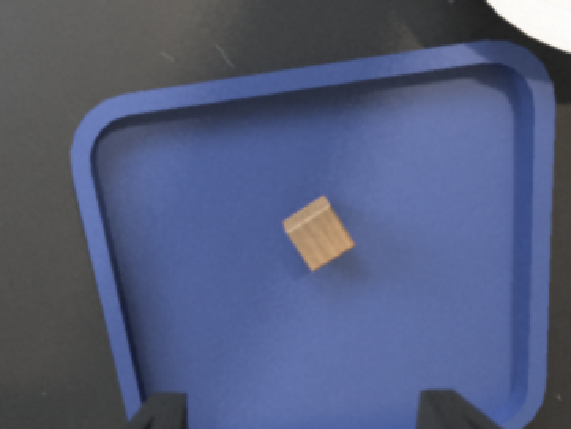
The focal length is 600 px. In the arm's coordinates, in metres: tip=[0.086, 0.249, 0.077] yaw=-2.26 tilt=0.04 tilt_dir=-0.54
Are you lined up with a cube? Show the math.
Cube: pixel (317, 234)
Spot straight below the gripper: (266, 214)
Gap right in the picture ≈ 0.019 m
Gap up in the picture ≈ -0.004 m
Picture right, in the arm's axes = (cos(yaw), sin(yaw)) = (cos(-2.26), sin(-2.26)) = (-0.636, -0.772)
Picture up, in the arm's axes = (-sin(yaw), cos(yaw)) = (0.772, -0.636)
Move = gap right × picture right + gap up × picture up = 0.019 × (-0.636, -0.772) + (-0.004) × (0.772, -0.636) = (-0.015, -0.012) m
New position = tip + move = (0.086, 0.249) + (-0.015, -0.012) = (0.071, 0.237) m
Distance to move = √((-0.015)² + (-0.012)²) = 0.019 m
Lined up (within 0.02 m)? 0.019 < 0.02, so yes
